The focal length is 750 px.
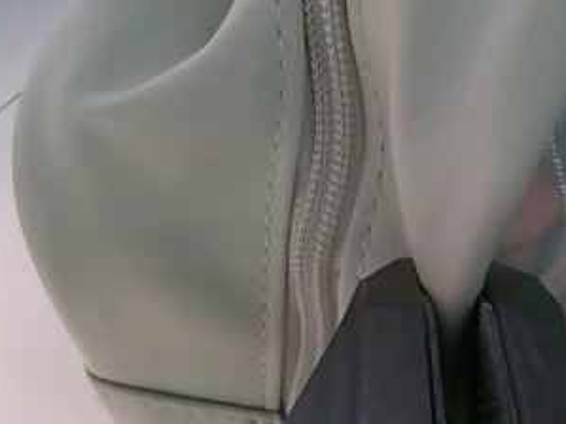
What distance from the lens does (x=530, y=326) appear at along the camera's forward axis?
2.88 inches

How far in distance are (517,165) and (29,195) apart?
0.251ft

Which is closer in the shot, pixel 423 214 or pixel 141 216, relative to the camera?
pixel 423 214

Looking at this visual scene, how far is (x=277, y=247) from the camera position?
11.2 centimetres

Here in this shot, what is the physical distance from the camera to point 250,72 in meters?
0.100

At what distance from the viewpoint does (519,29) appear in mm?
81

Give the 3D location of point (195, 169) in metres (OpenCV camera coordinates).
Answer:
(-0.012, -0.006, 0.109)

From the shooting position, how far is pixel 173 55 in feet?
0.371

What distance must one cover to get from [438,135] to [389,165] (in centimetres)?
1.3

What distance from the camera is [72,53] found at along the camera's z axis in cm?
11.5

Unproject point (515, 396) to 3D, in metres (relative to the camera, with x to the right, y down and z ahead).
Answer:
(0.021, 0.017, 0.065)

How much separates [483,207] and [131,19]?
6.2cm

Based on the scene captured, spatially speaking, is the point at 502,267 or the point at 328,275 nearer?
the point at 502,267

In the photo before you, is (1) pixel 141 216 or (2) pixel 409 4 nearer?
(2) pixel 409 4

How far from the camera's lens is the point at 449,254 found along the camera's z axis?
8.3 cm

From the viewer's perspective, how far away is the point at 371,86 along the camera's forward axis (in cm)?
9.4

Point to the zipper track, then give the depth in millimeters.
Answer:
(330, 135), 100 millimeters
